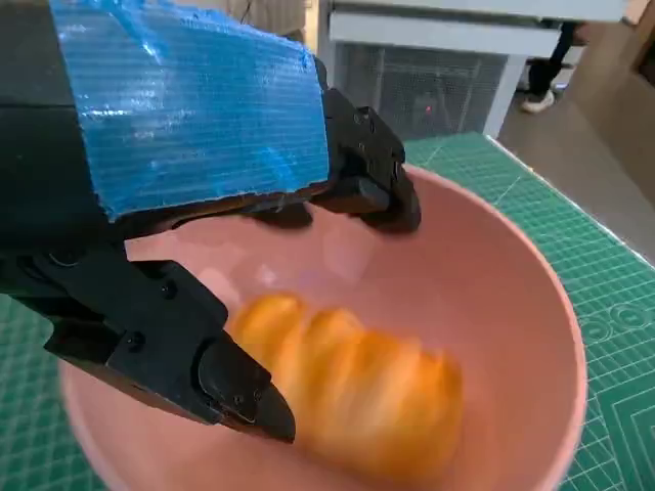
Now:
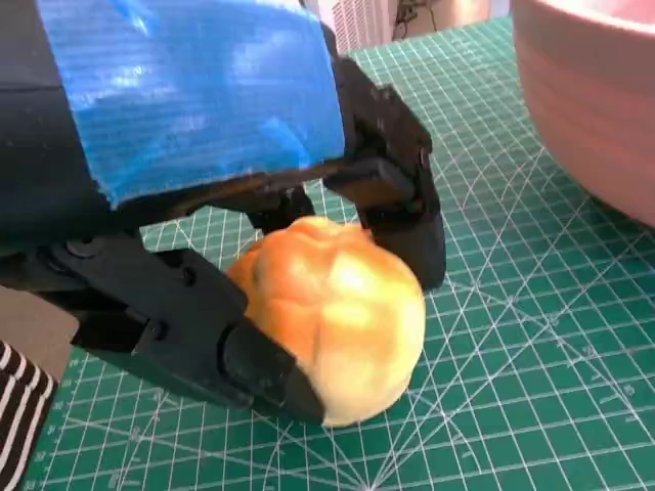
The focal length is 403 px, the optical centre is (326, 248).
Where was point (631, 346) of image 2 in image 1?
out of view
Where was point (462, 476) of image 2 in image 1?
out of view
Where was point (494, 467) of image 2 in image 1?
out of view
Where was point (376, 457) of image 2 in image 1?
out of view
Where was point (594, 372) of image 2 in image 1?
out of view
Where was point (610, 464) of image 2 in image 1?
out of view
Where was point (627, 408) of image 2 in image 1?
out of view
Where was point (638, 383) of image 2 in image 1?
out of view
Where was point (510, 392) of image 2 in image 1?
out of view
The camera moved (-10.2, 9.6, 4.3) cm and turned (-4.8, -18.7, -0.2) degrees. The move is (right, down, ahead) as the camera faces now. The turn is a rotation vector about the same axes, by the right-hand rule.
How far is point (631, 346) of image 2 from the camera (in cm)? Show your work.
In image 1: out of view, so can't triangulate
Depth by eye ≈ 13.8 cm
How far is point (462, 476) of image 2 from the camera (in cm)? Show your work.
In image 1: out of view, so can't triangulate
Depth by eye ≈ 12.1 cm
